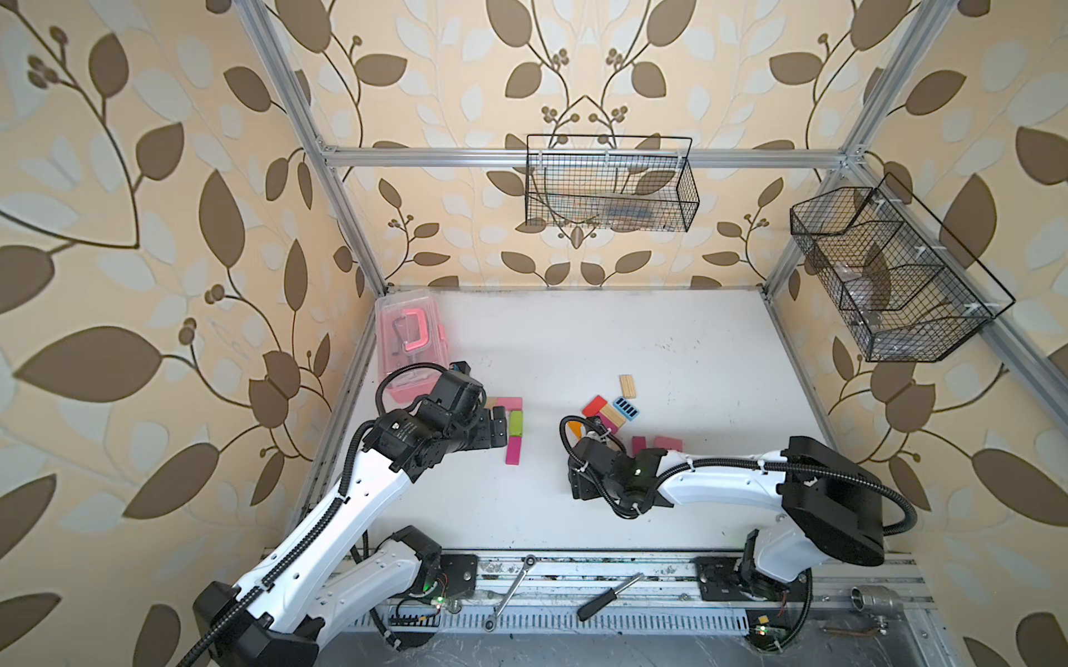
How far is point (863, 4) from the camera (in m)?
0.732
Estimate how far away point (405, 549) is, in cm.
64.2
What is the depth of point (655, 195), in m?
0.943
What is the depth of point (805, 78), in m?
0.823
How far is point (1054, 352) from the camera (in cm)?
56.0
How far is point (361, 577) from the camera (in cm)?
55.3
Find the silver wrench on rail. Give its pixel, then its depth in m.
(530, 562), 0.773 m
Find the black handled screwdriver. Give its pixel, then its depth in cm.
(611, 596), 72.6 cm
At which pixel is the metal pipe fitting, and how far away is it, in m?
(878, 598), 0.694 m
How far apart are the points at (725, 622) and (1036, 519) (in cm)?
47.2
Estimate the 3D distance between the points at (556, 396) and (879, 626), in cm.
71.2
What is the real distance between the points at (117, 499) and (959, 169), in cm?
135.1
